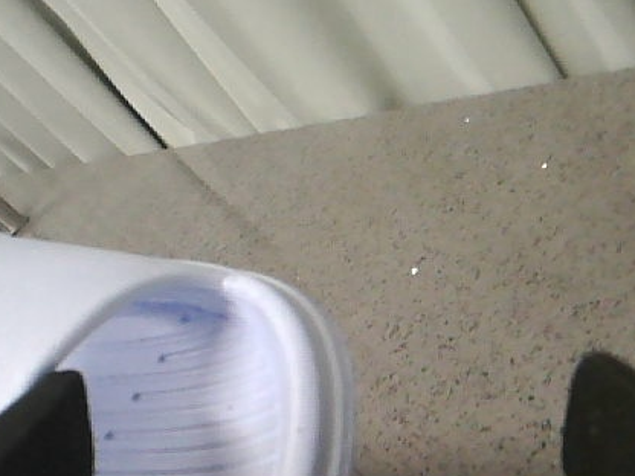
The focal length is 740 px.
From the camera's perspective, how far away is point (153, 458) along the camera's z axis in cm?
18.9

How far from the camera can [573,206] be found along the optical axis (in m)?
0.42

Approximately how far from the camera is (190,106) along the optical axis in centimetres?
84.0

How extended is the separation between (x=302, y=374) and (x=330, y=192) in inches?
17.98

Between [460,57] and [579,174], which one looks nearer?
[579,174]

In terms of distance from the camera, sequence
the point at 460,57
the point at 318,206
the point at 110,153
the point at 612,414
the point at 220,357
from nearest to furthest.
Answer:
the point at 612,414, the point at 220,357, the point at 460,57, the point at 318,206, the point at 110,153

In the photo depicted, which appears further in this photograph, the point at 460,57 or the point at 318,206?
the point at 318,206

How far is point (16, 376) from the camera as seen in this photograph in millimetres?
150

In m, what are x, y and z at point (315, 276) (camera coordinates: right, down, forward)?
(-0.002, 0.028, 0.537)

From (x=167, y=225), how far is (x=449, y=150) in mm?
361

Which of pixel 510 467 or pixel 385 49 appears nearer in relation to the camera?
pixel 510 467

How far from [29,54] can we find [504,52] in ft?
2.26

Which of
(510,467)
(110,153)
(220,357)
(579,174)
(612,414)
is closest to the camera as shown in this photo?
(612,414)

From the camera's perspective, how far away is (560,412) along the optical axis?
332mm

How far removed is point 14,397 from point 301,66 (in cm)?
56.0

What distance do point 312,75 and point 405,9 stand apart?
0.13 meters

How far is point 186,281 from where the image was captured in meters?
0.17

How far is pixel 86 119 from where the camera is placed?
43.10 inches

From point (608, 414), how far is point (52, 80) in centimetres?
101.5

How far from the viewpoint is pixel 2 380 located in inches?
5.95

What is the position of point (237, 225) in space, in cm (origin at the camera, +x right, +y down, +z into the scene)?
(-7.3, -1.2, 68.4)

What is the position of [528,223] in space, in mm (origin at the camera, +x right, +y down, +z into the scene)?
(123, -8, 433)

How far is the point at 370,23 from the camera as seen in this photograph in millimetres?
614
